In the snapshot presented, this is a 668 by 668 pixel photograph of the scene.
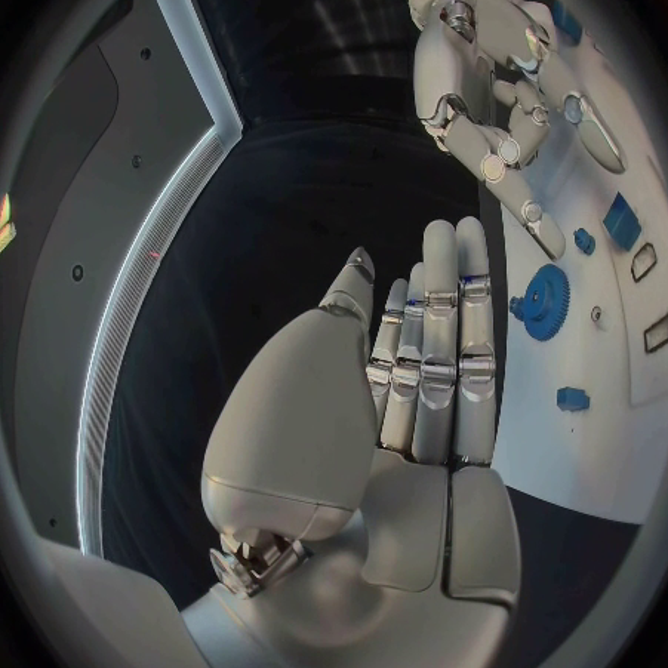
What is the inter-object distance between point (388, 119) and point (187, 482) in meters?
1.74

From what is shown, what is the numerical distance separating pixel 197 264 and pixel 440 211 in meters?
1.14

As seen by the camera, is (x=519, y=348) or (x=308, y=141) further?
(x=308, y=141)

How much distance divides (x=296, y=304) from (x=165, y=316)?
776 millimetres

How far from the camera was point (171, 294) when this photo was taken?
2.868 ft

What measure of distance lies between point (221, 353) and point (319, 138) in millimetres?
1055

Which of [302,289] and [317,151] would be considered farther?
[317,151]

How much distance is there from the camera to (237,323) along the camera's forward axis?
721 mm

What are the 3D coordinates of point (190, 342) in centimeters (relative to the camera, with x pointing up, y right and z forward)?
(-3.4, -62.8, 75.2)

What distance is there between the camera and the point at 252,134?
47.46 inches

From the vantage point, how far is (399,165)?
75.8 cm

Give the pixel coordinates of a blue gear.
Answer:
(544, 294)

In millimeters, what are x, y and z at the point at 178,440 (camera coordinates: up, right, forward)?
(-353, -640, 641)

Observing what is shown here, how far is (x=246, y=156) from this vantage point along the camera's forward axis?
109.4cm

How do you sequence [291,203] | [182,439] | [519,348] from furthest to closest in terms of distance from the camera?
1. [291,203]
2. [182,439]
3. [519,348]

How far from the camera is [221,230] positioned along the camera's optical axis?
903 mm

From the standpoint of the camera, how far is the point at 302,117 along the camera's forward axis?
108.5 cm

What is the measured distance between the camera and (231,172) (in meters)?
1.07
